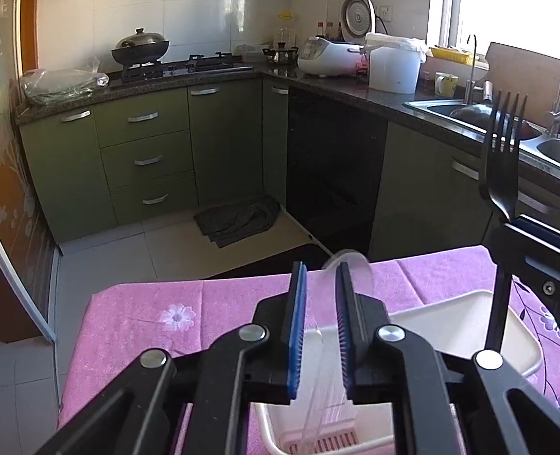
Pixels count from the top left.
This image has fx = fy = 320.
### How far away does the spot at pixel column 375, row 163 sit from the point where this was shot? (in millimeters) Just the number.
979

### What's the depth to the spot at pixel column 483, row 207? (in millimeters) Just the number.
662

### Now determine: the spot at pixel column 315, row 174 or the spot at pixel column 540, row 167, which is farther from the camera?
spot at pixel column 315, row 174

